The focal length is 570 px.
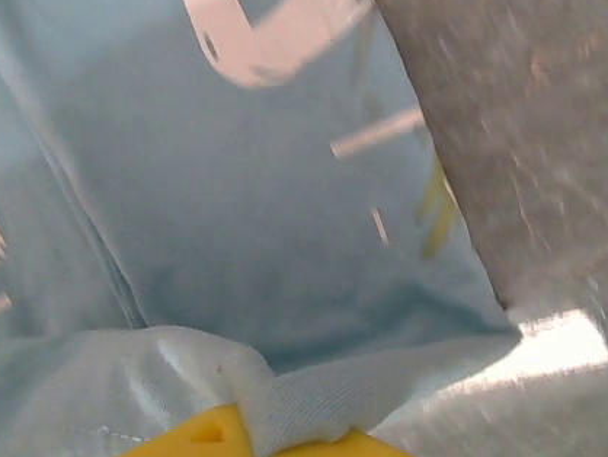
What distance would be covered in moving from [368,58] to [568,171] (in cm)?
7.8

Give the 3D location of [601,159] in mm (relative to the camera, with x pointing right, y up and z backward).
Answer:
(99, 23, -195)

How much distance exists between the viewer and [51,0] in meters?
0.212

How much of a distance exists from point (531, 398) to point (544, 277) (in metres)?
0.049

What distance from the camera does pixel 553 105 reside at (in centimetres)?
19.3

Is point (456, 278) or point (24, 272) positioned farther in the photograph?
point (24, 272)

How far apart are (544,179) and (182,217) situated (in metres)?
0.135

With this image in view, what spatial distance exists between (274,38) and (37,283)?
152 mm

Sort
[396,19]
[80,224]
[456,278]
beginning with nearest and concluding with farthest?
[396,19], [456,278], [80,224]

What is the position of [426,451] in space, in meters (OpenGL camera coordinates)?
(0.050, -0.092, -0.238)

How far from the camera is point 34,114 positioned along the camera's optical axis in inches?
8.94

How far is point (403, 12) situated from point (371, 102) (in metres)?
0.031

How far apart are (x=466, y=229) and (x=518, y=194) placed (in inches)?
0.84

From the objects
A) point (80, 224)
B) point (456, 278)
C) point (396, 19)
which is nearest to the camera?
point (396, 19)

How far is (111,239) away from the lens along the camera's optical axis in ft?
0.777

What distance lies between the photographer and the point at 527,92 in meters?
0.193

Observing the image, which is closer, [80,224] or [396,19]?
[396,19]

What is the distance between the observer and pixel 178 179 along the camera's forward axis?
8.81 inches

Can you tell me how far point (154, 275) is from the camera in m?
0.238

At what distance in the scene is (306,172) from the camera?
0.214m

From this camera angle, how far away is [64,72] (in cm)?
21.9

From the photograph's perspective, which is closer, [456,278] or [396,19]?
[396,19]

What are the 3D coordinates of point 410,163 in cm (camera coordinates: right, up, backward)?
(3.8, 2.3, -20.6)
